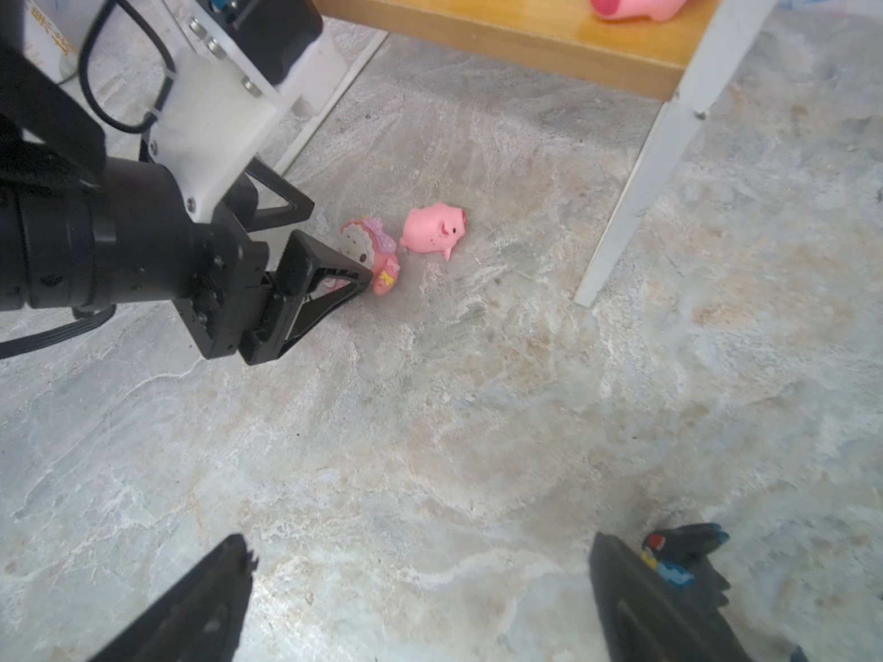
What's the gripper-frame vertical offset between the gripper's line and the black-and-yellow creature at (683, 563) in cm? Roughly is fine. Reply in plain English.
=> From the hand camera's perspective, the black-and-yellow creature at (683, 563) is offset from the gripper centerline by 8 centimeters down.
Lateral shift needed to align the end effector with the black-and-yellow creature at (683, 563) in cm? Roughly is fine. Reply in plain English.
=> Measured sideways from the fingers, the position of the black-and-yellow creature at (683, 563) is 12 centimeters to the right.
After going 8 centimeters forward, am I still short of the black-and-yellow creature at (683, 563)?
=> no
